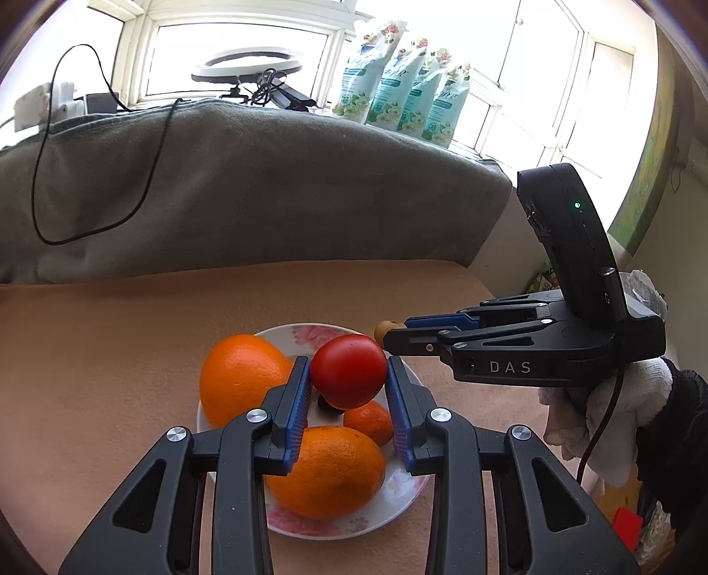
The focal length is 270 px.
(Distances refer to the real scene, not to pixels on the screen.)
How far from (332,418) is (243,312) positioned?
0.139m

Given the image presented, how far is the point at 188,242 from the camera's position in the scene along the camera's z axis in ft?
0.779

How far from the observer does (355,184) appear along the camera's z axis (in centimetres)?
28.6

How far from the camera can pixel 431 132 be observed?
466 mm

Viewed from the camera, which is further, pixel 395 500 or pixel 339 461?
pixel 395 500

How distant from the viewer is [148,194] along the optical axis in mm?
195

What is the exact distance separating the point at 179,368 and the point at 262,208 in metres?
0.173

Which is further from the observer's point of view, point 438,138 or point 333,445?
point 438,138

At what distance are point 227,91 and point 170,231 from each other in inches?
17.99

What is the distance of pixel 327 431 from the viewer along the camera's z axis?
13.9 centimetres

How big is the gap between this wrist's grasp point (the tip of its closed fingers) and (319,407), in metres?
0.100

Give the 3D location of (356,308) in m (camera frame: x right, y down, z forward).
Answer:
(0.009, 0.017, 0.314)

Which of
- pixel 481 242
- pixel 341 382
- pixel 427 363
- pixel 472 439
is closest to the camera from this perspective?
pixel 472 439

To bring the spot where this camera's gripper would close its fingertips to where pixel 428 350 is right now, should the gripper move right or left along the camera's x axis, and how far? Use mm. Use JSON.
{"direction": "right", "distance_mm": 49}

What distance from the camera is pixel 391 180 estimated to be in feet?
0.992

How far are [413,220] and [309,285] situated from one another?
0.169 m

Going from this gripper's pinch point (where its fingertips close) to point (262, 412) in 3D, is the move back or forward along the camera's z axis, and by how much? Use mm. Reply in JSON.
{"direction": "back", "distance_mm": 52}

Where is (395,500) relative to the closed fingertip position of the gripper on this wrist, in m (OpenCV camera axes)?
(0.032, 0.105, 0.013)

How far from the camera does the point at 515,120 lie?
3.621ft

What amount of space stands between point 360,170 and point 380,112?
0.241 meters

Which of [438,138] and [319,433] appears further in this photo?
[438,138]

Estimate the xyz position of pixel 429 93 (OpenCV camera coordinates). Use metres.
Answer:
(0.151, -0.375, 0.393)

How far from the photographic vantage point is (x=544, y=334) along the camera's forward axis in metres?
0.105

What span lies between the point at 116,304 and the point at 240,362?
210mm

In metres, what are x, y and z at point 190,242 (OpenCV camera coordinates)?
(-0.160, -0.052, 0.239)

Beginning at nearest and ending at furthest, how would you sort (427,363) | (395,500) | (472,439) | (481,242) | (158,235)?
(472,439) < (395,500) < (158,235) < (427,363) < (481,242)

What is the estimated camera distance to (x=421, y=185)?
32.3cm
